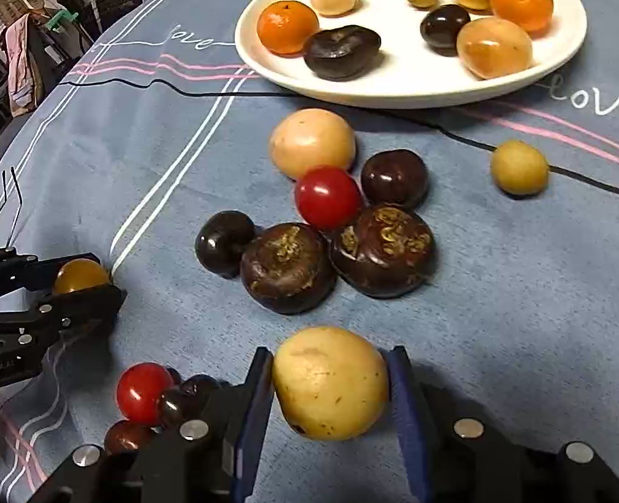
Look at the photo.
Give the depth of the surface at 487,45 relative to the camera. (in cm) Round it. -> 17 cm
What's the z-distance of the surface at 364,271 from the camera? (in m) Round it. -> 0.15 m
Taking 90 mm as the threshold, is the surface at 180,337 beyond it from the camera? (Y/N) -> Y
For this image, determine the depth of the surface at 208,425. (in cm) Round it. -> 8 cm
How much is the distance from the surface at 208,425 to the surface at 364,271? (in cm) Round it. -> 9 cm
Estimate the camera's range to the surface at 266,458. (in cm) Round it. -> 14 cm
